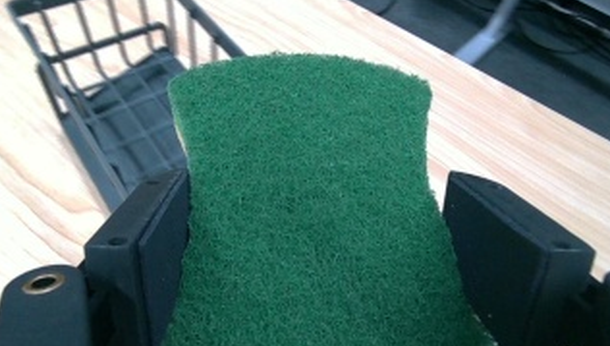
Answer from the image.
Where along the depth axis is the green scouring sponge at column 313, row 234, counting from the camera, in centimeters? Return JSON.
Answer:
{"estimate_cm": 8.4}
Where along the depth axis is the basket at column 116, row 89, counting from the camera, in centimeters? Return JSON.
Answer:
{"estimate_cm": 28.1}
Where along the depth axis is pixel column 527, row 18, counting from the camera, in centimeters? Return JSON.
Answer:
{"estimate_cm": 174.3}
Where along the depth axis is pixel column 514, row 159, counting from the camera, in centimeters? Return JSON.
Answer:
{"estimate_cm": 35.2}
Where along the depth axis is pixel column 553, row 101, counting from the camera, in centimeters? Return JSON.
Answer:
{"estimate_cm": 146.5}
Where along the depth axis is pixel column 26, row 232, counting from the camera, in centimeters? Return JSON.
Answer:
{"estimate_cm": 25.1}
